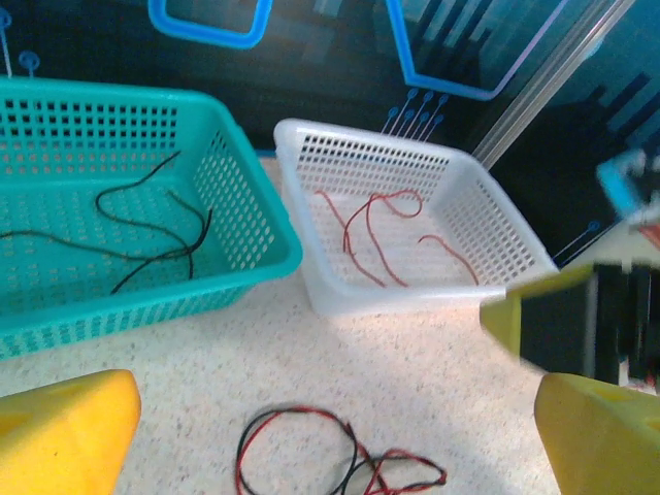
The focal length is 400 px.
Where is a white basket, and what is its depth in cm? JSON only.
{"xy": [352, 164], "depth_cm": 56.8}
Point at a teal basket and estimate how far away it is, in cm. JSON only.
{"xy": [76, 139], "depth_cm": 41.5}
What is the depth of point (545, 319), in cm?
20.6
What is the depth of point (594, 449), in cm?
7.4
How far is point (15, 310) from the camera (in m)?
0.334
